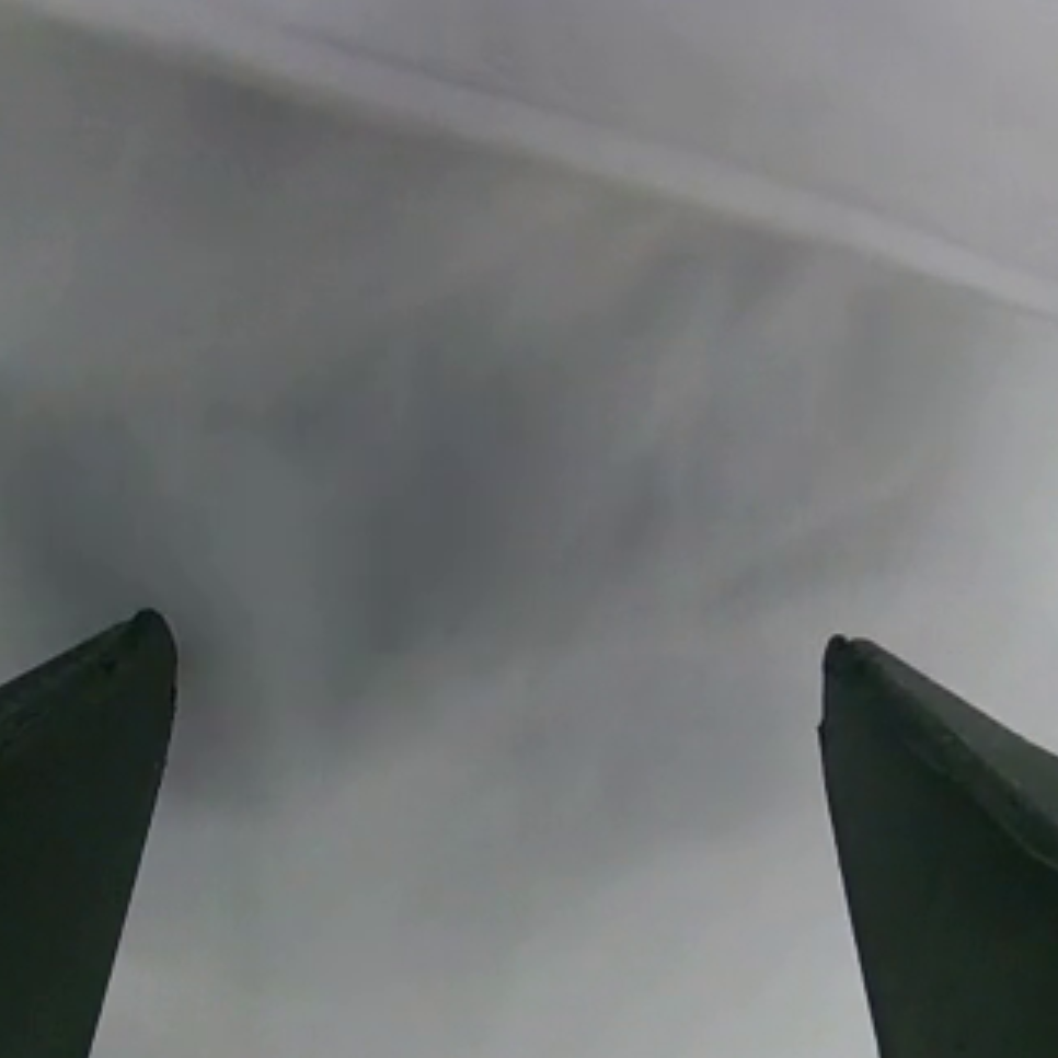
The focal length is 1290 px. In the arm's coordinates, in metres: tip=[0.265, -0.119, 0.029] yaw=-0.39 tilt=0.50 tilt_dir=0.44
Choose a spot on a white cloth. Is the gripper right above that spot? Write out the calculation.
White cloth: pixel (530, 218)
Going straight down, the gripper lands at: (451, 577)
Gap right in the picture ≈ 0.009 m
Gap up in the picture ≈ 0.046 m
Picture right, in the arm's axes = (cos(yaw), sin(yaw)) = (cos(-0.39), sin(-0.39)) = (0.925, -0.380)
Picture up, in the arm's axes = (-sin(yaw), cos(yaw)) = (0.380, 0.925)
Move = gap right × picture right + gap up × picture up = 0.009 × (0.925, -0.380) + 0.046 × (0.380, 0.925) = (0.026, 0.039) m
New position = tip + move = (0.265, -0.119) + (0.026, 0.039) = (0.291, -0.080) m
Distance to move = √(0.026² + 0.039²) = 0.047 m
Lined up (within 0.02 m)? 0.047 ≥ 0.02, so no
